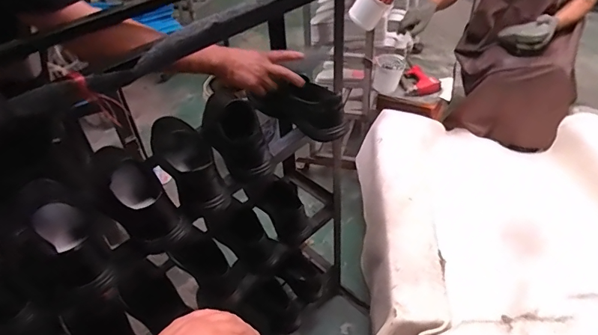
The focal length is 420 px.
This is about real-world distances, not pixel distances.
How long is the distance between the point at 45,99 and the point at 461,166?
1.25 meters

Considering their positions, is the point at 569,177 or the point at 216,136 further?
the point at 569,177

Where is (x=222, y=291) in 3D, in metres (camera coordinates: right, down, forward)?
(-0.171, 0.278, 0.948)

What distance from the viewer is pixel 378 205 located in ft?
4.20

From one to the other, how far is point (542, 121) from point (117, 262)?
152.8cm

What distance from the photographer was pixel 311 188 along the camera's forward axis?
1.20 meters

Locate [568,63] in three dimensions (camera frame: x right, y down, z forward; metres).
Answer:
(0.939, -0.364, 1.472)

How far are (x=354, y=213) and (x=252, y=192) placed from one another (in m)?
0.64

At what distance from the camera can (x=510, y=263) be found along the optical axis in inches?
42.02

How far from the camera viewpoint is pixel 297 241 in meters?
1.03

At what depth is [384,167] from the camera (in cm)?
128.9

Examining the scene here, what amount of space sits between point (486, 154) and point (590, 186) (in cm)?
33.3

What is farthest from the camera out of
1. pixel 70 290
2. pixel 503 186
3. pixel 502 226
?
pixel 503 186

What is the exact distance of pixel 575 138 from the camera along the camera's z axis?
144.5 centimetres

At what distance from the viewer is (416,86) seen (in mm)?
1620

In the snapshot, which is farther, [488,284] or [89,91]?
[488,284]

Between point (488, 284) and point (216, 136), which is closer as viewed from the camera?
point (216, 136)

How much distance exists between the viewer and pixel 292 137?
87.0 centimetres

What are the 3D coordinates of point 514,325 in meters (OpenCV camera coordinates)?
(0.457, 0.337, 0.897)

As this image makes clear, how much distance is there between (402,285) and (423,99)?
85.9cm

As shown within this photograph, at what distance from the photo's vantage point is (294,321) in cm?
114.2

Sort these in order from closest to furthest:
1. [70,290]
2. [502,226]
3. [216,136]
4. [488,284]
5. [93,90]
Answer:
1. [93,90]
2. [70,290]
3. [216,136]
4. [488,284]
5. [502,226]

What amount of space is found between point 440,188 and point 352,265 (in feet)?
1.35
